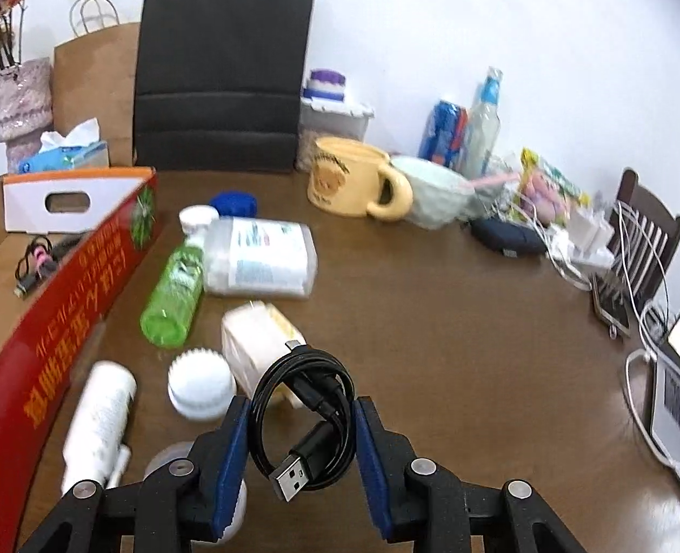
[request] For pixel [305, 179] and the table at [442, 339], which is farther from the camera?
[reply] pixel [305, 179]
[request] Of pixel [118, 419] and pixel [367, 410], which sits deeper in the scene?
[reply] pixel [118, 419]
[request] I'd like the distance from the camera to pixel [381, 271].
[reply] 0.318 meters
